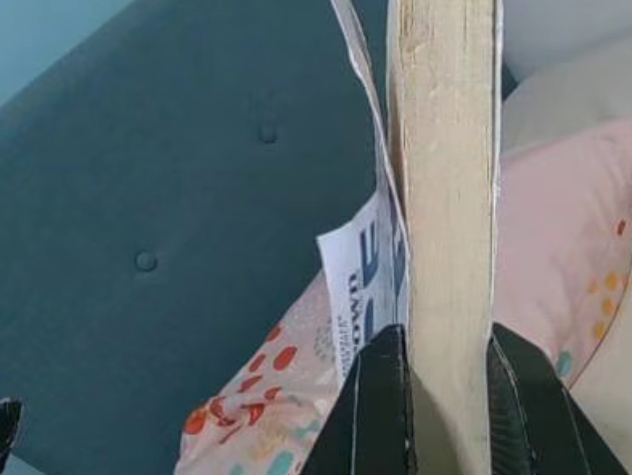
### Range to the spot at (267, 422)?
600 mm

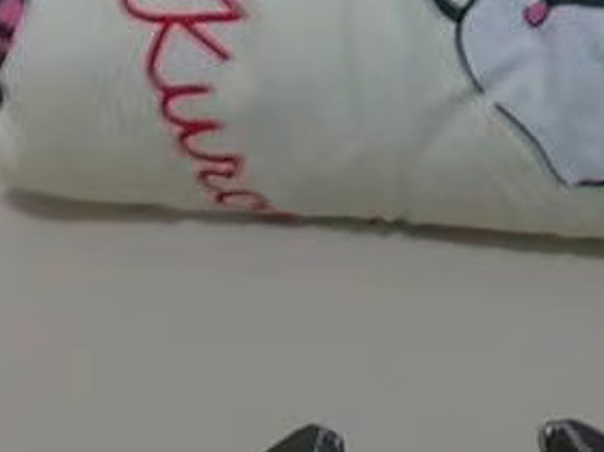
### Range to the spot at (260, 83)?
352 mm

